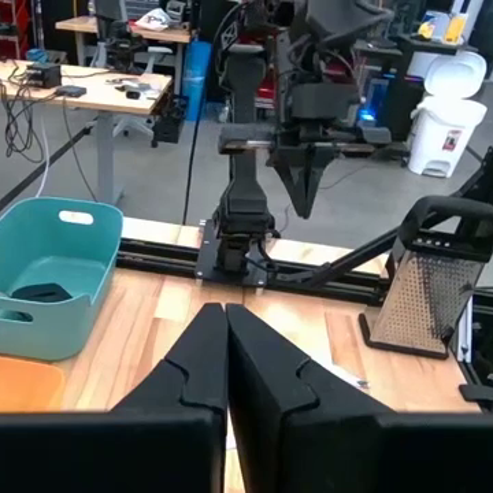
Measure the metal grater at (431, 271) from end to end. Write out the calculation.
True size ≈ 25.0 cm
Edges: (397, 350), (464, 198)
Size in pixels = √((464 − 397)² + (350 − 198)²) = 166 px
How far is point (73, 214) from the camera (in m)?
0.78
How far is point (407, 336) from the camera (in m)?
0.68
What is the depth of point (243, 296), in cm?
77.1
